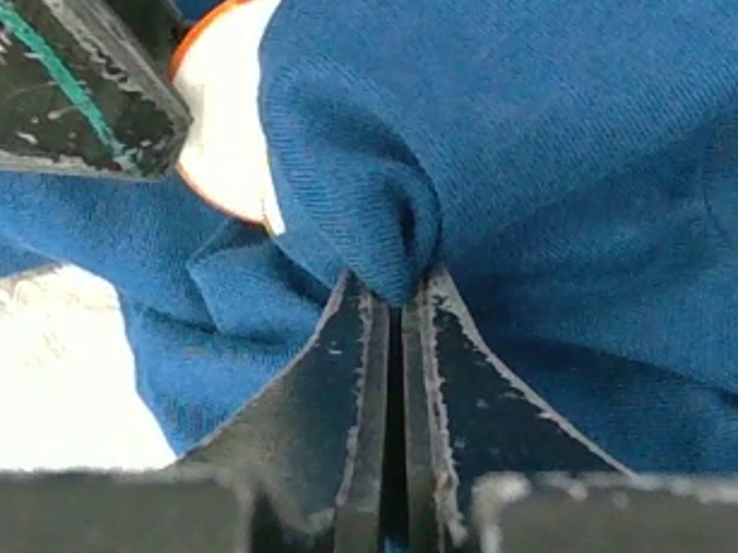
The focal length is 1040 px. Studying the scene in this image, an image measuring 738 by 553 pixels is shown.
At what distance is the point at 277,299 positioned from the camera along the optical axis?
15.7 centimetres

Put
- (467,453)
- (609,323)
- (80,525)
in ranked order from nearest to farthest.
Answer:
(80,525), (467,453), (609,323)

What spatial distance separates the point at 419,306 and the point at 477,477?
0.049 metres

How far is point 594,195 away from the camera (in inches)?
5.73

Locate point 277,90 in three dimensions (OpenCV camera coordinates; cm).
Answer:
(-1.2, -2.5, 13.6)

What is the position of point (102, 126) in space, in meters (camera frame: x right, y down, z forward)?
(-0.037, -0.021, 0.146)

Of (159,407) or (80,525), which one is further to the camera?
(159,407)

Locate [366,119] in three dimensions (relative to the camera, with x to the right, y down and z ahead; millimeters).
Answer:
(0, -21, 134)

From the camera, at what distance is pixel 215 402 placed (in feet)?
0.561

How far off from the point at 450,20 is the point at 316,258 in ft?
0.123

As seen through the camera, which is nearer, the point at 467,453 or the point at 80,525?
the point at 80,525

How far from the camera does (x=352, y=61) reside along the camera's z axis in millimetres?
135

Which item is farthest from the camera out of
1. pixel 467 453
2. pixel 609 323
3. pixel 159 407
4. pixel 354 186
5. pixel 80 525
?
pixel 159 407

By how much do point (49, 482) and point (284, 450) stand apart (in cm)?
4.9

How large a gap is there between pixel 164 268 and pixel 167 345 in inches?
0.52

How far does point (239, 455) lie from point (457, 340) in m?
0.036

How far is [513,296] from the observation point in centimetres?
15.6

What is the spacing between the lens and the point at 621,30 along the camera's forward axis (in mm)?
135

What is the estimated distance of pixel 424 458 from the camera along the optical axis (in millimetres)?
83

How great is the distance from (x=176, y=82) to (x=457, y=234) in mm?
50

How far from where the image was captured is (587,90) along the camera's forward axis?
134 mm

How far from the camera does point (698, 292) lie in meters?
0.156

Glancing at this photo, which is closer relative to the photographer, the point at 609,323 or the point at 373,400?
the point at 373,400
